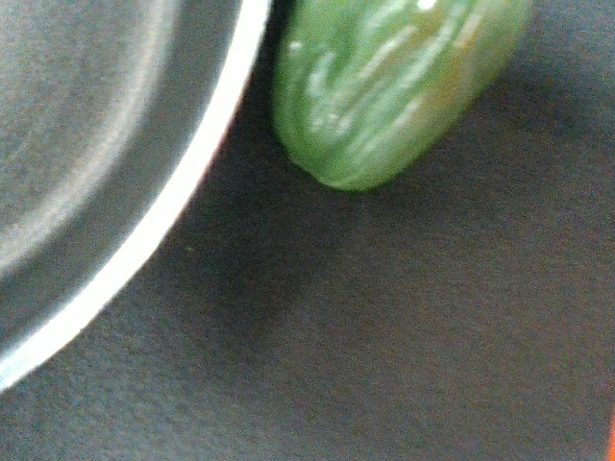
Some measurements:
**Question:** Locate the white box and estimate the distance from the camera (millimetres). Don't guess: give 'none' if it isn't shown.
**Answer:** none

**Question:** How far does the camera sit from the point at (413, 165), in millimetres? Digits only.
**Answer:** 148

**Question:** What's nearer the camera in this picture, the green pepper at (383, 87) or the point at (124, 291)? Don't guess: give 'none' if it isn't shown.
**Answer:** green pepper at (383, 87)

